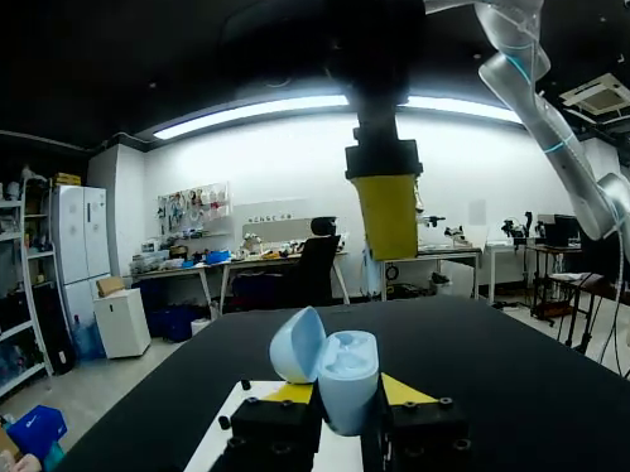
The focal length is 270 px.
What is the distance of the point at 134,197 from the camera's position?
124.31 inches

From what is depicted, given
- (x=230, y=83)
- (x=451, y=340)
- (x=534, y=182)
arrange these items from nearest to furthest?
(x=451, y=340)
(x=230, y=83)
(x=534, y=182)

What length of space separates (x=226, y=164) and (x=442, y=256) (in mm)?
2743

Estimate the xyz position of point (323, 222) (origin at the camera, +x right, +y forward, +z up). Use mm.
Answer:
(68, 2104, 105)

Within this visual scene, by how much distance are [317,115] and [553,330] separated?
353.6cm

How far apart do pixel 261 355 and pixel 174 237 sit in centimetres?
339.7

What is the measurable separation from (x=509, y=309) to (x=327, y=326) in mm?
2838

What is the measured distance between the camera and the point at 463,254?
6.889ft

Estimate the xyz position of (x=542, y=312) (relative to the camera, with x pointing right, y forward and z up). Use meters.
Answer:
(2.268, 1.874, -0.690)

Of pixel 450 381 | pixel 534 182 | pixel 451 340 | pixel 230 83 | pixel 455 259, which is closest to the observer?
pixel 450 381

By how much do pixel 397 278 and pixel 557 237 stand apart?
73.10 inches

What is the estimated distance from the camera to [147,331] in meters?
2.272

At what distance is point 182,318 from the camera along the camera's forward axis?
8.102 ft

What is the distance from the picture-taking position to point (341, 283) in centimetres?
268.6

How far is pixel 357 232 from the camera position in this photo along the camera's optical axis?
3053 mm

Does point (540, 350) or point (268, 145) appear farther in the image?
point (268, 145)

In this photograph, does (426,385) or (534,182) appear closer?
(426,385)

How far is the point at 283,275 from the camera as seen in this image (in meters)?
2.172

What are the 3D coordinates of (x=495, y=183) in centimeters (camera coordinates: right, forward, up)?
(231.8, 288.8, 78.6)

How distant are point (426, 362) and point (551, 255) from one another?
3.455 m

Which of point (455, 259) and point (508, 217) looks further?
point (508, 217)

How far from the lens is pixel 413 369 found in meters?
0.315

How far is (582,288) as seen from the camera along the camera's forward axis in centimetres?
54.6
